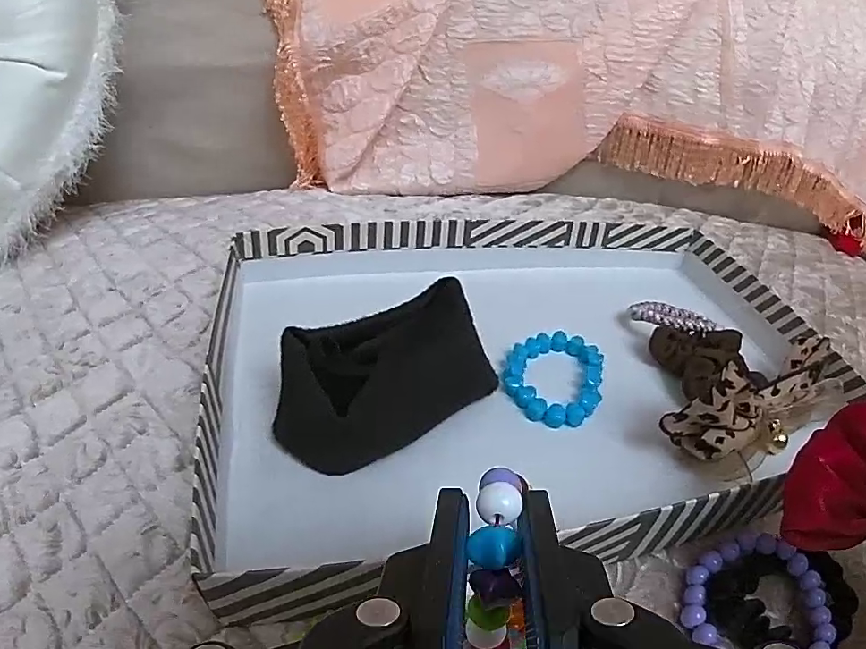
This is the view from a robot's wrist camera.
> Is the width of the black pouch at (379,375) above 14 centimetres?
no
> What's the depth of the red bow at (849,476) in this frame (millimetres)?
Roughly 161 millimetres from the viewpoint.
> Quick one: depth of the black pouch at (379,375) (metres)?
0.203 metres.
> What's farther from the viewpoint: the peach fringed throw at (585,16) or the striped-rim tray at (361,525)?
The peach fringed throw sits farther back.
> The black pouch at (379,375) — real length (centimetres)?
About 9.4 centimetres, I think.
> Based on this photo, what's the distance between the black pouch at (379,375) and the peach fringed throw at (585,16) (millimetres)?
Best guess: 400 millimetres.
